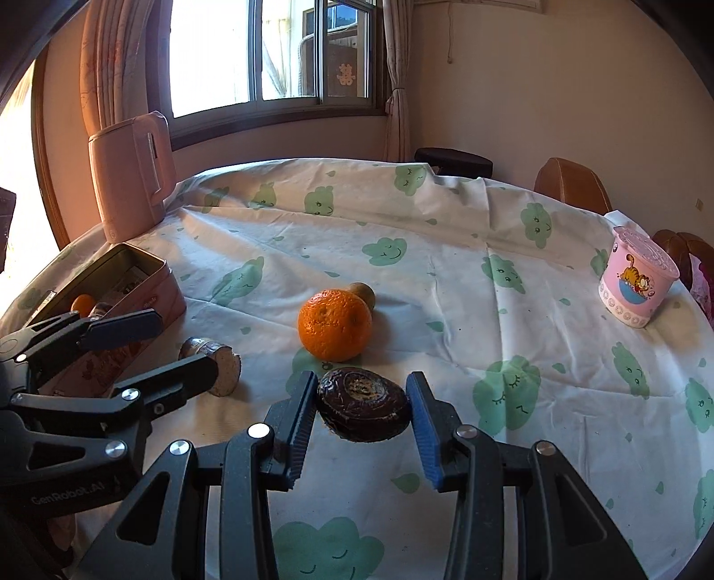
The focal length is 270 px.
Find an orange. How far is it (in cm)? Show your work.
Pixel: (335, 319)
Edge pixels: (297, 325), (371, 325)
Apparent size = 371 - 297 = 74 px
Real size: about 4.6 cm
Depth = focal length * real size / apparent size = 270 * 4.6 / 74 = 16.8 cm
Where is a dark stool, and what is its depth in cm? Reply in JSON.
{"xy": [450, 162], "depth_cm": 165.6}
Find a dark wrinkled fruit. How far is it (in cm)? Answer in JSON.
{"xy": [365, 408], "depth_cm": 10.3}
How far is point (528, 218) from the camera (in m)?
0.283
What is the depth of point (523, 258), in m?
0.276
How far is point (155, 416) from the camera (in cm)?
7.8
